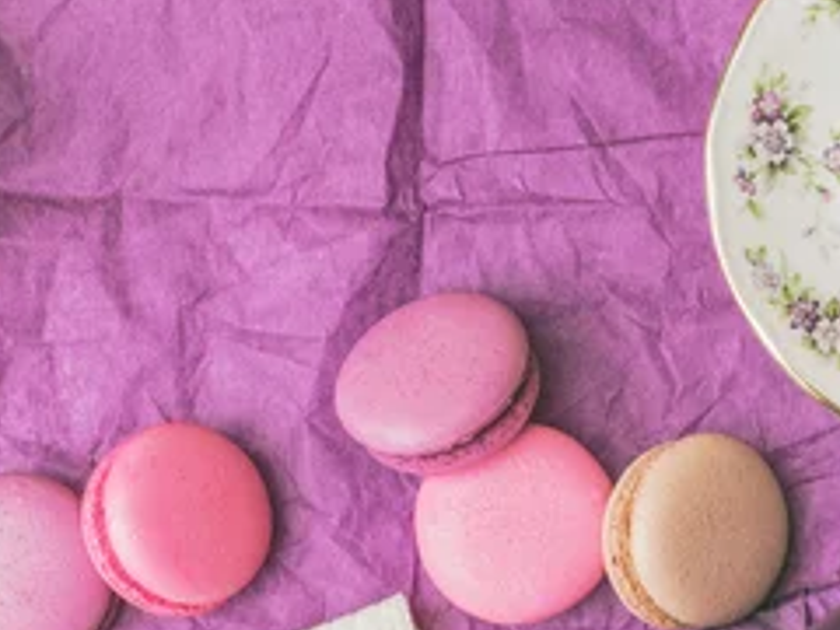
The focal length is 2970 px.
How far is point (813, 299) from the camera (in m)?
0.694
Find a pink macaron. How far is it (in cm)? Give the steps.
Location: (439, 383)
Edges: (344, 428), (530, 344)
Apparent size = sqrt((530 - 344)^2 + (428 - 344)^2) = 204 px
True size ≈ 4.8 cm
Distance = focal length * true size / apparent size = 2970 * 4.8 / 204 = 69.9 cm
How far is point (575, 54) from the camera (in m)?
0.718
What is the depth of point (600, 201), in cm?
71.7
